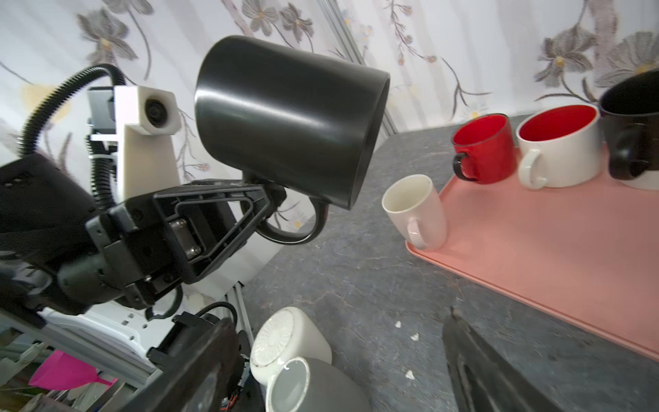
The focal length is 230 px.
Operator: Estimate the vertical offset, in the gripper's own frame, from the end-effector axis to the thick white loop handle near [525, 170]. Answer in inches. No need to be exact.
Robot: 1 in down.
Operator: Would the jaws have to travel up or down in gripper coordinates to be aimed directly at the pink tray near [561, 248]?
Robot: Down.
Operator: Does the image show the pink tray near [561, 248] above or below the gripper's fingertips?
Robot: Above.
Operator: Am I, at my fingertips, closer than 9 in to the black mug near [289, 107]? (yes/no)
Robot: Yes.
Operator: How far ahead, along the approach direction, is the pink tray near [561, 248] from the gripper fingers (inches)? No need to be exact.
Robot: 6 in.
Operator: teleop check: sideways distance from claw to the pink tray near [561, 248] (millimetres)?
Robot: 270 mm to the right.
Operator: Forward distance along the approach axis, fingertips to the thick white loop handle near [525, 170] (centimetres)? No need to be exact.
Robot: 24 cm.
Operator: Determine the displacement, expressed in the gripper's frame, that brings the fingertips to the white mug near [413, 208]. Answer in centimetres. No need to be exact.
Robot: 11 cm to the right, 7 cm down and 22 cm forward.
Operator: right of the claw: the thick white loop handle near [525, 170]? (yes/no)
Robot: Yes.
